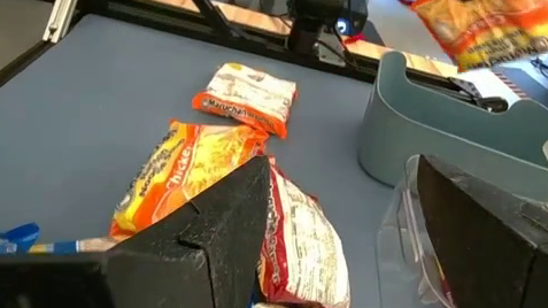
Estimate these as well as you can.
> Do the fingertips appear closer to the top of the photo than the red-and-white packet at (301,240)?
Yes.
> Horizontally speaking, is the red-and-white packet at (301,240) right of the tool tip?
No
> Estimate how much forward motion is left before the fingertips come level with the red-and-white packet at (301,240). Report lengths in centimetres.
The red-and-white packet at (301,240) is 14.9 cm ahead.
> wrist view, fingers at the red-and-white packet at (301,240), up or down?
Down from the camera's view.
